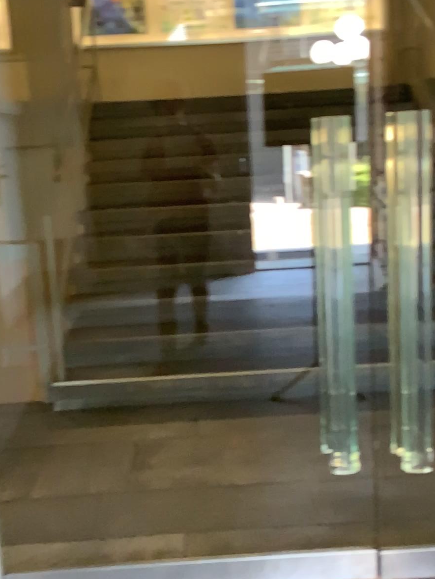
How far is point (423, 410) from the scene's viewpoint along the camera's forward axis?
160 inches

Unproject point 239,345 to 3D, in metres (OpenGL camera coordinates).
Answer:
(0.13, -0.33, -4.66)

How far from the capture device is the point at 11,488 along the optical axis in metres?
3.40

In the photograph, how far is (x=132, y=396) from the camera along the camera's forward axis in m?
4.32

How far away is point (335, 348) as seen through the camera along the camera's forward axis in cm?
251

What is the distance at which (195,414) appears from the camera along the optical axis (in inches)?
166

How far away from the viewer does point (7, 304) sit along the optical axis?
441 centimetres

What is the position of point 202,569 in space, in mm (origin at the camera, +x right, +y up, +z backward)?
(-49, -929, -2613)

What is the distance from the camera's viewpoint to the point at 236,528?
117 inches

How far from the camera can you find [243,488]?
11.0ft

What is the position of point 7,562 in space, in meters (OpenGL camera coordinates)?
(-0.72, -0.94, -2.71)

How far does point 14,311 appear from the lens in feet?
14.6
